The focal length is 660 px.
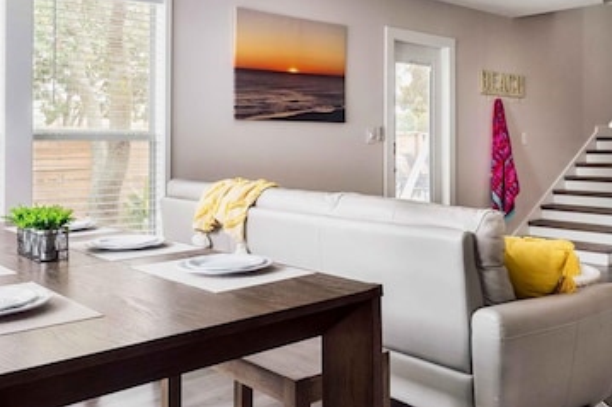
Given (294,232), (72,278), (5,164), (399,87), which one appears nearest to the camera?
(72,278)

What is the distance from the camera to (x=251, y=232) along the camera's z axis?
3.01 m

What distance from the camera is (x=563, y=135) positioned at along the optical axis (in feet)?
23.2

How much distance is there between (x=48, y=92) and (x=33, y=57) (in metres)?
0.21

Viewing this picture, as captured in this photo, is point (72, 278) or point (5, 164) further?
point (5, 164)

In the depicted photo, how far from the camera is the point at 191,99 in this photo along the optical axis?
13.9ft

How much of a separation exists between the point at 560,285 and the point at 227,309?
1.44 m

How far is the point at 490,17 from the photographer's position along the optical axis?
20.2 feet

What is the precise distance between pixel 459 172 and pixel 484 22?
4.88ft

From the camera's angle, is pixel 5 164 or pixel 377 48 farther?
pixel 377 48

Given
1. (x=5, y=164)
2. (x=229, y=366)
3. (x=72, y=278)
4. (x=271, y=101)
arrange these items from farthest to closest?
1. (x=271, y=101)
2. (x=5, y=164)
3. (x=229, y=366)
4. (x=72, y=278)

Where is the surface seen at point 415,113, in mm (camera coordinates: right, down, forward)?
(952, -788, 5654)

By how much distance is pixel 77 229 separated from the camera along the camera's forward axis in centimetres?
259

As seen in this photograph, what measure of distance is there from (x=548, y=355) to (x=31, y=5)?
308 cm

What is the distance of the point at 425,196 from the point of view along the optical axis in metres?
5.79

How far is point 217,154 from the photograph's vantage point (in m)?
4.37

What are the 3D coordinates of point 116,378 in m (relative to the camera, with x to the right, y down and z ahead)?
(-0.33, 0.31, 1.22)

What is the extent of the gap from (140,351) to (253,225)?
72.0 inches

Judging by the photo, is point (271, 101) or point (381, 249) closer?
point (381, 249)

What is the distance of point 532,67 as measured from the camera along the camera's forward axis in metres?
6.62

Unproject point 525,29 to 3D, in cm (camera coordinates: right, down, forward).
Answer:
(226, -178, 652)

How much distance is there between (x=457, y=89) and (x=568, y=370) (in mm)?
3905

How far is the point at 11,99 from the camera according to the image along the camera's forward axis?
3534 millimetres
